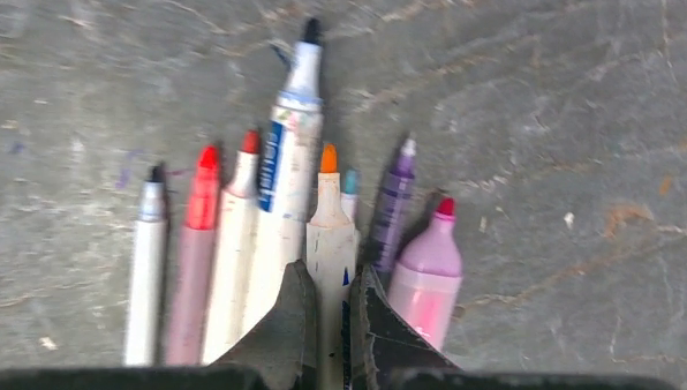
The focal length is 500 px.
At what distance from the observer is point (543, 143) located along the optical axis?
0.173 metres

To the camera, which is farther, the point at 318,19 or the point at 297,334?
the point at 318,19

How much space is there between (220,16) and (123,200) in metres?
0.065

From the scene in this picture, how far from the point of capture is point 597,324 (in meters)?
0.195

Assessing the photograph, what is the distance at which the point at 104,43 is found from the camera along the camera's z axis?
0.149 m

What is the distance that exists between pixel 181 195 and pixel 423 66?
0.088 m

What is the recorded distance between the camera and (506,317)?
7.43 inches

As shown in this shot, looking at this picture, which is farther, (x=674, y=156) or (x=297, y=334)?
(x=674, y=156)

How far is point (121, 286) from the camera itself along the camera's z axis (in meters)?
0.167

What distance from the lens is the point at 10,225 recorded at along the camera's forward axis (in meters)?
0.158

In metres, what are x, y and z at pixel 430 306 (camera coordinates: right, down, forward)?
(0.030, 0.039, 0.173)

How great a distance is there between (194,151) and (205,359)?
0.072 m

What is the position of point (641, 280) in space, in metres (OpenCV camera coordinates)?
(0.116, 0.034, 0.192)

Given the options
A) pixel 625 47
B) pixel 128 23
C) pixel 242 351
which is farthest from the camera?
pixel 625 47

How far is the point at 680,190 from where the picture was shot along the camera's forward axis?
184mm

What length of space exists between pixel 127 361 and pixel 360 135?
0.113 meters

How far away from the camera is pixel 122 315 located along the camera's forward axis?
17.0 centimetres
